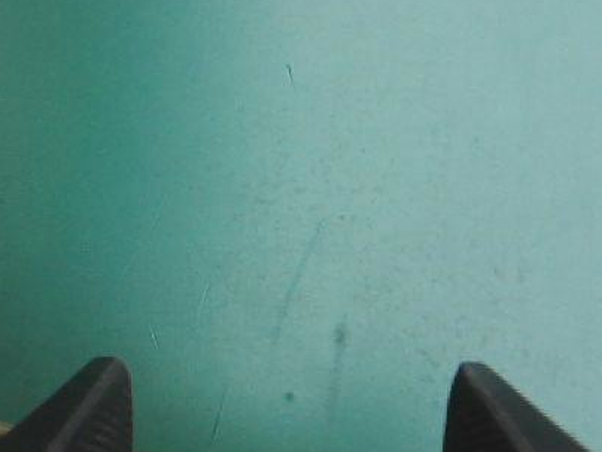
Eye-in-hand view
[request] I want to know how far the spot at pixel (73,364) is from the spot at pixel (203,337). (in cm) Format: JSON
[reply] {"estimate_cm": 6.8}
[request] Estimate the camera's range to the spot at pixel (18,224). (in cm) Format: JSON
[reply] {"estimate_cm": 39.4}
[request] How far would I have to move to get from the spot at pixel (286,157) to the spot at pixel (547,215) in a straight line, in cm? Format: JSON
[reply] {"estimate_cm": 13.4}
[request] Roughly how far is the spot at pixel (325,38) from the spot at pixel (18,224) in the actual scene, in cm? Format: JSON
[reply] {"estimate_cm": 19.5}
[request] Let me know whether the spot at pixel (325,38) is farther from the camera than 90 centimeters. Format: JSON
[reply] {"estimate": false}
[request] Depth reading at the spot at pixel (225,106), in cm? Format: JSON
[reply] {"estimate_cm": 40.0}
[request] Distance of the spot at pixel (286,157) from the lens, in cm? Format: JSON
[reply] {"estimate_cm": 38.9}
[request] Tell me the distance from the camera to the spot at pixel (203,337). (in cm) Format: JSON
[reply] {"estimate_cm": 36.9}
